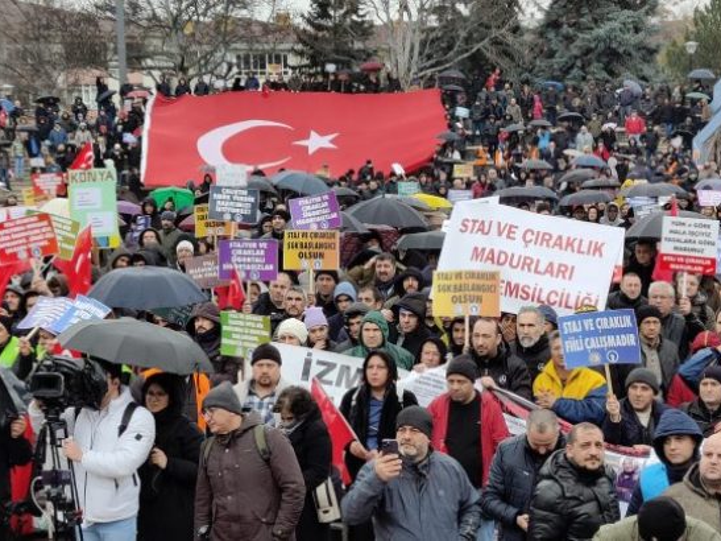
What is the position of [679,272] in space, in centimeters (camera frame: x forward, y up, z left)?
(1247, -2, -245)

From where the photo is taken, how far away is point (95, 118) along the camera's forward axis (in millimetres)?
33655

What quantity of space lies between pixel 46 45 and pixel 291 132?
21.9m

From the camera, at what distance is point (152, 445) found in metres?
7.85

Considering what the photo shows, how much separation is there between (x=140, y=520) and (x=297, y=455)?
0.85 meters

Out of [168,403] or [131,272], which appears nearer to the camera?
[168,403]

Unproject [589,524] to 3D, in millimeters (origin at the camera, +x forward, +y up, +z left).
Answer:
(7022, -1099, -993)

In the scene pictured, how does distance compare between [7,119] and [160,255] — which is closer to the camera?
[160,255]

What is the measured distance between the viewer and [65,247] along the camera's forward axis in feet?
45.7

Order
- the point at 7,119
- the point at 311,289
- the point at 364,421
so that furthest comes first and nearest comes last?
1. the point at 7,119
2. the point at 311,289
3. the point at 364,421

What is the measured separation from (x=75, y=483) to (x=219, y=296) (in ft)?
20.7

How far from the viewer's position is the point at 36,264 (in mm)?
13156

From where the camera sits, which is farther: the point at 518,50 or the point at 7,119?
the point at 518,50

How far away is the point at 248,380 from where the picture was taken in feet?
29.3

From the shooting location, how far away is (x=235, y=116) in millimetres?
30205

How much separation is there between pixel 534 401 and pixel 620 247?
255 cm

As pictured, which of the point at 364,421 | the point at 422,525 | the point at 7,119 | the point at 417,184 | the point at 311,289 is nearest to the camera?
the point at 422,525

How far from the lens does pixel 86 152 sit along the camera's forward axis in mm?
19168

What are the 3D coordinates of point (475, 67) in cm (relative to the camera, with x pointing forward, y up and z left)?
(5252, 656, -372)

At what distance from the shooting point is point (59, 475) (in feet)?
24.4

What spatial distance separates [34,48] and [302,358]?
1612 inches

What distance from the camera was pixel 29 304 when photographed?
12.2m

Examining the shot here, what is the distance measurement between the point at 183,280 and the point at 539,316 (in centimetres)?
331
